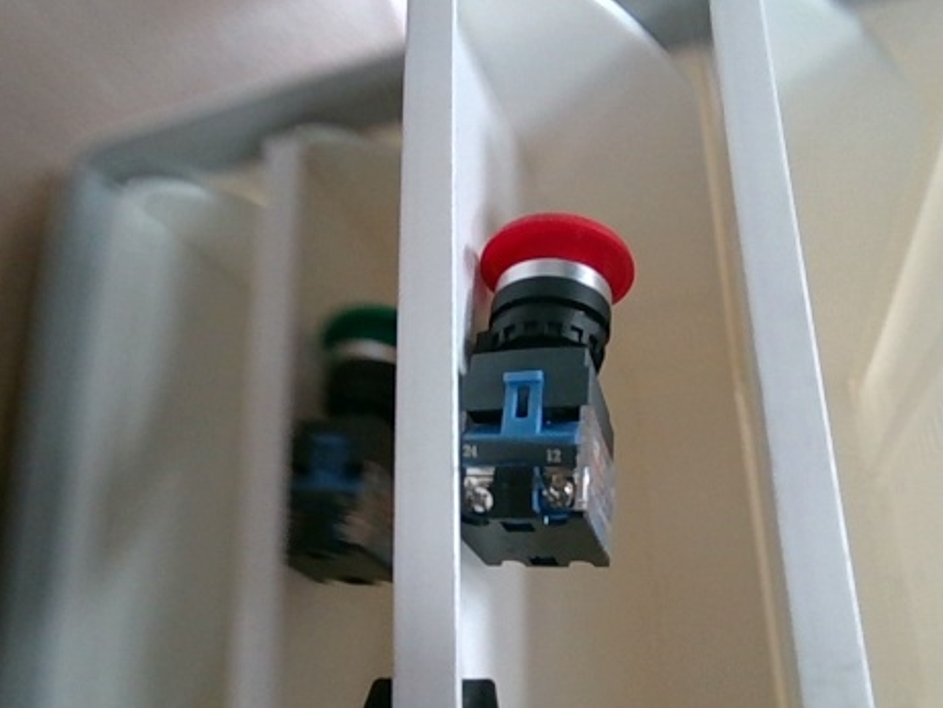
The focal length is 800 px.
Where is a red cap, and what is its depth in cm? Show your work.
Pixel: (545, 234)
Edges: (487, 245), (633, 262)
Apparent span = √((633 - 487)² + (262 - 245)²) = 147 px
Actual span ≈ 3.3 cm
Distance from the camera = focal length × actual span / apparent span = 800 × 3.3 / 147 = 18.0 cm
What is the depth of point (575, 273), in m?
0.17
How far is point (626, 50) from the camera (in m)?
0.21
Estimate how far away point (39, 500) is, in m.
0.23
